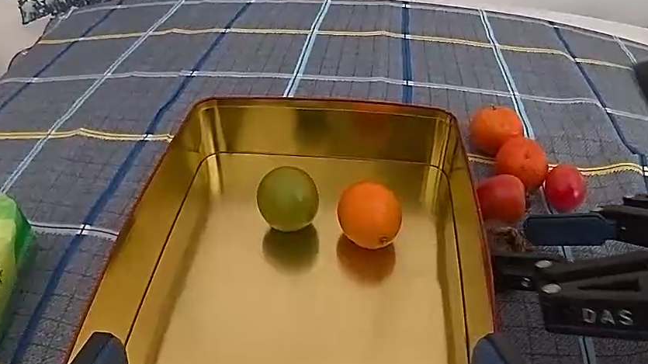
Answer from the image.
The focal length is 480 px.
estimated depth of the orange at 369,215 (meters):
0.257
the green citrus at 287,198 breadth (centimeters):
3.5
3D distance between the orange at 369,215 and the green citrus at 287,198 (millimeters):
46
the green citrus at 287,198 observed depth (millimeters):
267
